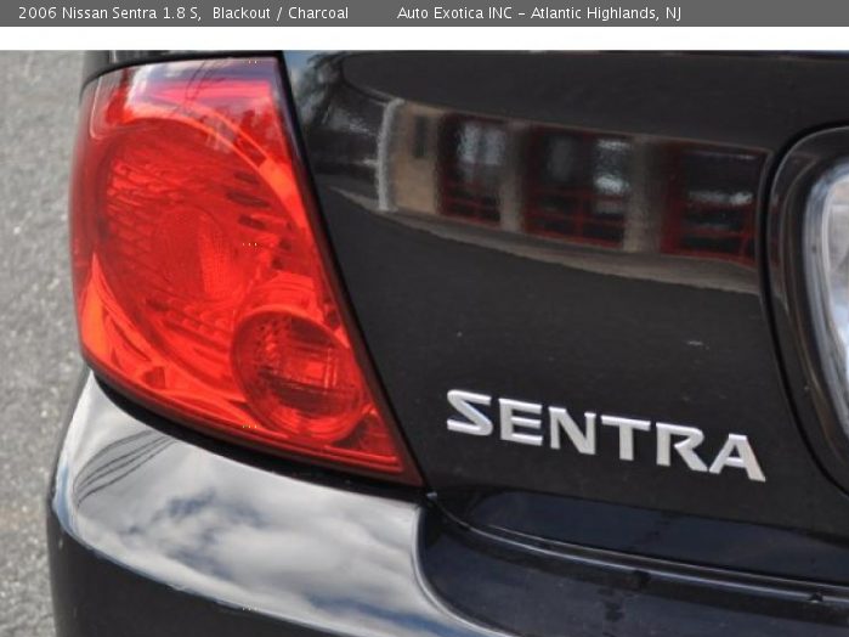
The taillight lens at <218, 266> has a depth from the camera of 1.56 metres.
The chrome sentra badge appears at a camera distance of 1.53 metres.
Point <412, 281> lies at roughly 1.51 metres from the camera.
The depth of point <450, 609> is 1.54 metres.
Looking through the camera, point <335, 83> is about 1.47 metres away.
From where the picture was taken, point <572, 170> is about 1.45 metres away.
